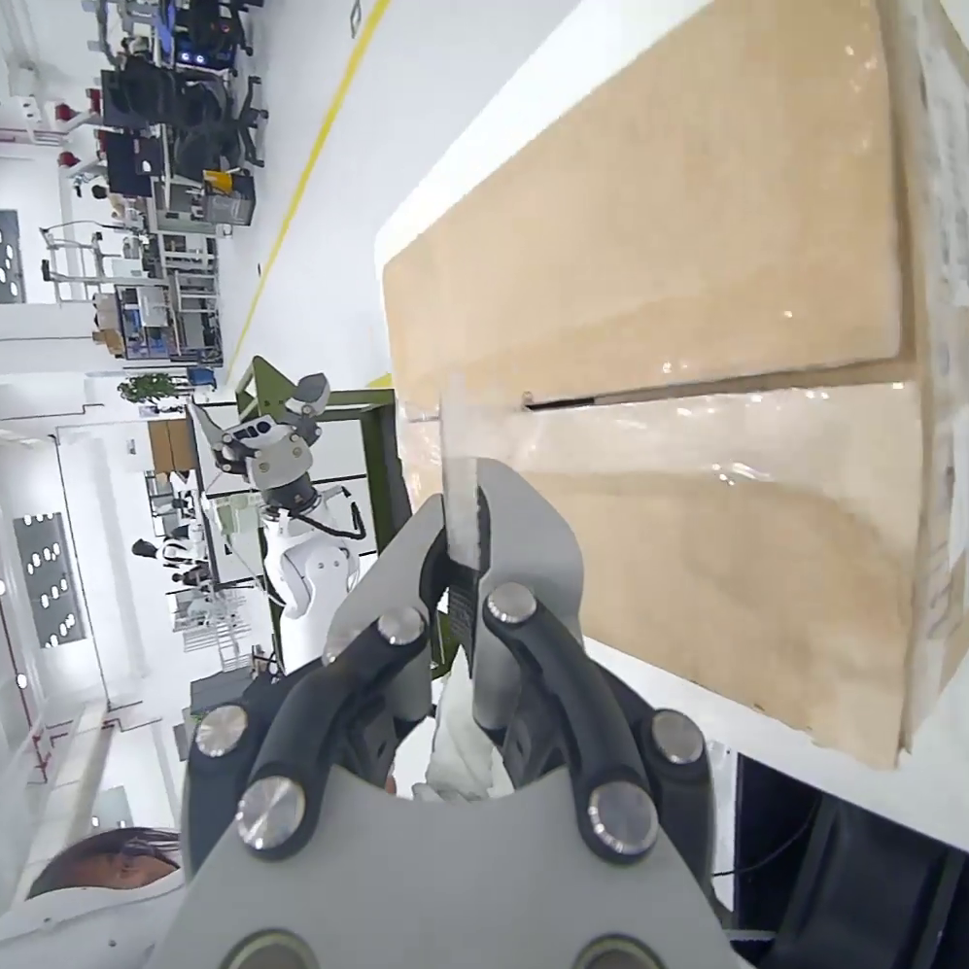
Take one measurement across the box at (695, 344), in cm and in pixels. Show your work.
Physical span ≈ 23.8 cm
Edge pixels: (695, 15), (695, 680)
Apparent span = 680 - 15 = 665 px
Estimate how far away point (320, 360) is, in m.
3.013
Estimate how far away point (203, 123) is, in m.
3.354
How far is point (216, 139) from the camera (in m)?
3.514
